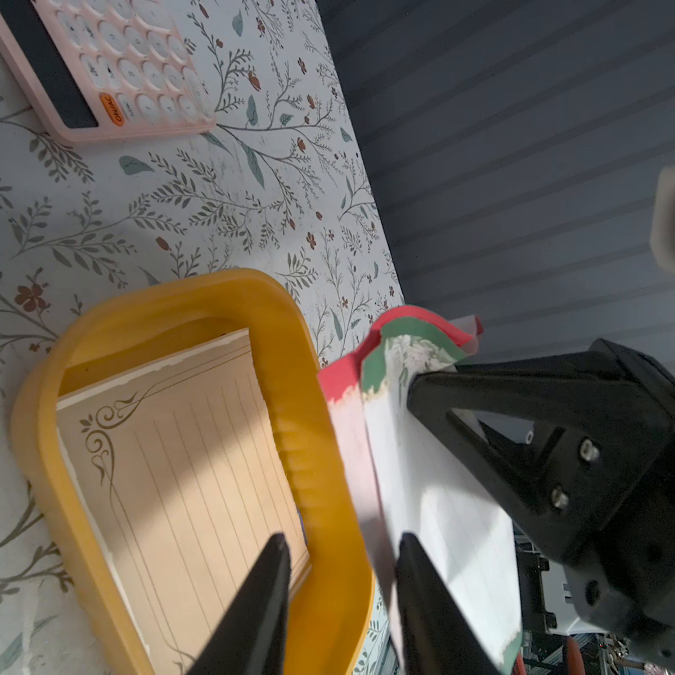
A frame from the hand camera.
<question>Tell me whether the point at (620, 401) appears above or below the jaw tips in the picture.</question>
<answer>Above.</answer>
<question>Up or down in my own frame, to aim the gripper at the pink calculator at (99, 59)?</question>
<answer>Up.</answer>
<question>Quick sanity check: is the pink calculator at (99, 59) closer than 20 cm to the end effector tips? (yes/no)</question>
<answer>No.</answer>
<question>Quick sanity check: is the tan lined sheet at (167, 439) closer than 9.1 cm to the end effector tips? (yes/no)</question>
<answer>No.</answer>
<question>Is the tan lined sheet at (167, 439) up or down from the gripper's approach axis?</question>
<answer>Down.</answer>
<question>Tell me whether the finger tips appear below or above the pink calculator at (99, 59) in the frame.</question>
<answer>Below.</answer>
